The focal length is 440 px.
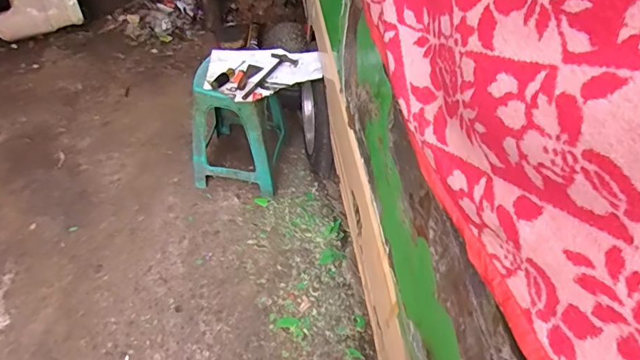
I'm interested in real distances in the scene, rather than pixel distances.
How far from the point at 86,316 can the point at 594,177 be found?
1507 mm

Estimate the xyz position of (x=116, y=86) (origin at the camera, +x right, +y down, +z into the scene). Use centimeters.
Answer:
(-101.3, -46.5, 216.5)

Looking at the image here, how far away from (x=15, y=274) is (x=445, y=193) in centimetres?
153.4

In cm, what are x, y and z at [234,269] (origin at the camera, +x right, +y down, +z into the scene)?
(-29.9, 31.2, 151.5)

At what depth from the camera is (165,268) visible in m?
1.523

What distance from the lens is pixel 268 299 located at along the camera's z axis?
1.450 metres

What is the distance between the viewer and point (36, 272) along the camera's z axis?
58.18 inches

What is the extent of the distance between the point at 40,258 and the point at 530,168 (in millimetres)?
1617

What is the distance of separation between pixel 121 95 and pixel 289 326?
4.437 ft

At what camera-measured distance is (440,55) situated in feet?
1.949

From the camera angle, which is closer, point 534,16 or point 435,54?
point 534,16

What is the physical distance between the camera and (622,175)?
0.968 ft

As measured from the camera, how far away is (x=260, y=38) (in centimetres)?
222.6

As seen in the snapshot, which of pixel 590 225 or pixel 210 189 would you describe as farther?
pixel 210 189

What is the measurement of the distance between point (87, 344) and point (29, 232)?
0.545m

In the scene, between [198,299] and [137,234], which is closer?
[198,299]

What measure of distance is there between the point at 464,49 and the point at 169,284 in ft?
4.229

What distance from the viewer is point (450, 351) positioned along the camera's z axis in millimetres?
593

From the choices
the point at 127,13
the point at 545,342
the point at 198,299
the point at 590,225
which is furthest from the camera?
the point at 127,13

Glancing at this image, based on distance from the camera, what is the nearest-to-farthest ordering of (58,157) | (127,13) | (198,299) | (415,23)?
(415,23)
(198,299)
(58,157)
(127,13)

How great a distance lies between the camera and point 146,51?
90.68 inches

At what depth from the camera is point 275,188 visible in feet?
5.717

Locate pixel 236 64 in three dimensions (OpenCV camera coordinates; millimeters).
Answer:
(-285, -392, 1476)
